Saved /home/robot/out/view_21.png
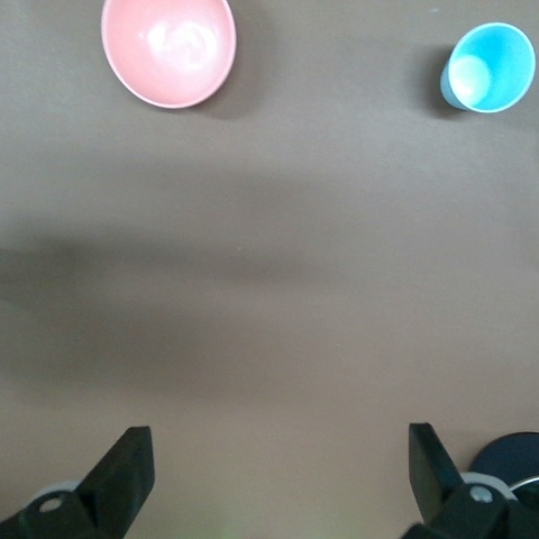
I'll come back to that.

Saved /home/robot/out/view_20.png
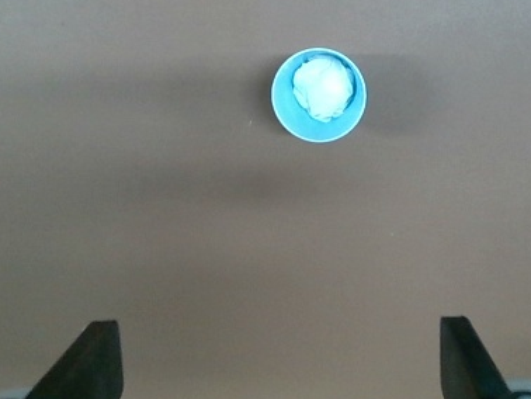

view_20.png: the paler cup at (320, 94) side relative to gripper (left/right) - Right
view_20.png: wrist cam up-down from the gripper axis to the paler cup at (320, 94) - Up 5.1cm
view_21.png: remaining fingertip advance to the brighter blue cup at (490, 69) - 31.7cm
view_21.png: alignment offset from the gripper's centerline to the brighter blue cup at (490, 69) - Right 20.1cm, up 23.7cm
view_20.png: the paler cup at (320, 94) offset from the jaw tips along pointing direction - 33.4cm
